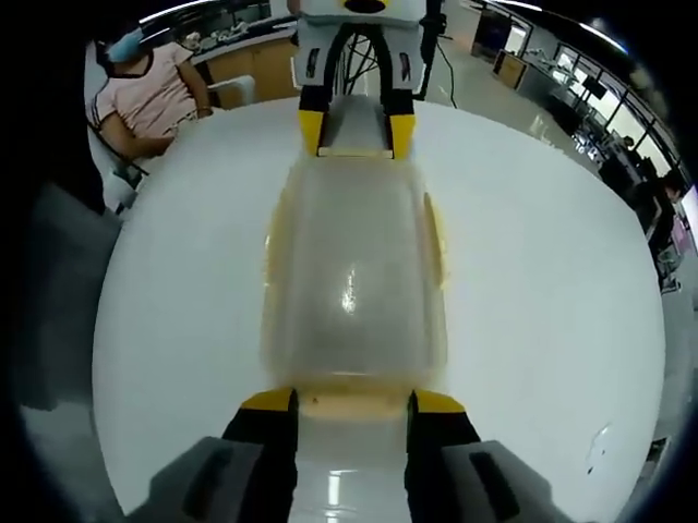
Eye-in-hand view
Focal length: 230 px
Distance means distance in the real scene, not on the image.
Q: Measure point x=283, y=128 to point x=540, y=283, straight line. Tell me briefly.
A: 12.3 inches
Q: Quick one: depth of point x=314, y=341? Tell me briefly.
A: Approximately 5.1 inches.
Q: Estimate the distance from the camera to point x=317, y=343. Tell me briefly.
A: 5.1 inches or so.
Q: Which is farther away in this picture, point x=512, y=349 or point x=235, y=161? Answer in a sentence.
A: Point x=235, y=161 is the more distant one.
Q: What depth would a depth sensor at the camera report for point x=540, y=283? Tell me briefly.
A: Somewhere near 6.1 inches.
